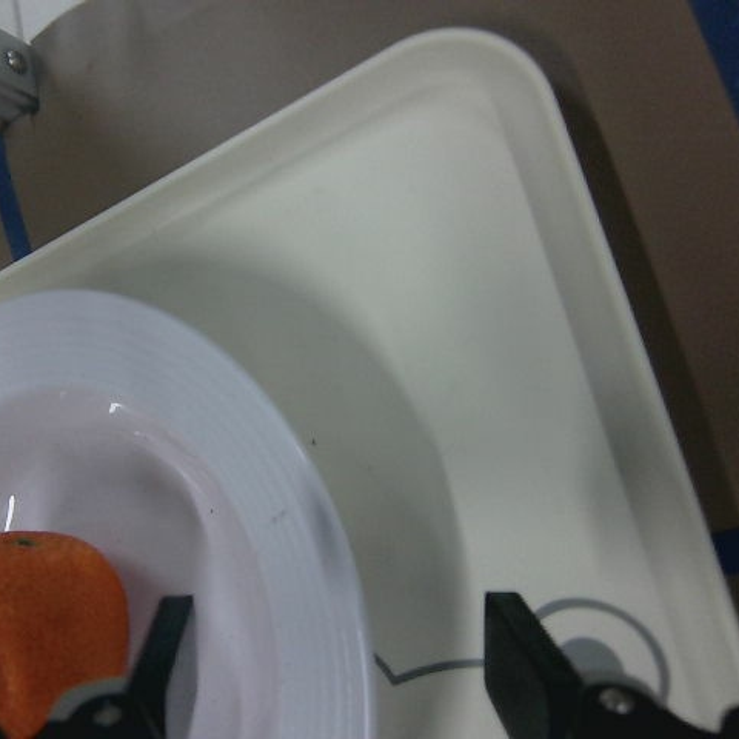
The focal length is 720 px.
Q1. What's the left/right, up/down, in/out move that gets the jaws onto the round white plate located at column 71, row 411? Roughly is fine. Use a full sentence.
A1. The move that takes the tool tip to the round white plate, in its own frame, is 8 cm left, 3 cm up and 8 cm forward.

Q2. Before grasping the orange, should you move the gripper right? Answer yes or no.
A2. no

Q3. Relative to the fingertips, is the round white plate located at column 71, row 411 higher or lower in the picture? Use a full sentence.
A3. The round white plate located at column 71, row 411 is higher in the picture.

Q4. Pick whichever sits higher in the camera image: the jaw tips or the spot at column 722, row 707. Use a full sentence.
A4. In the camera image, the jaw tips appear higher than the spot at column 722, row 707.

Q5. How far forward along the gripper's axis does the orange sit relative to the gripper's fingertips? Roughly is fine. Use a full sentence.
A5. Moving straight along its axis, the tool tip reaches the level of the orange after 4 cm.

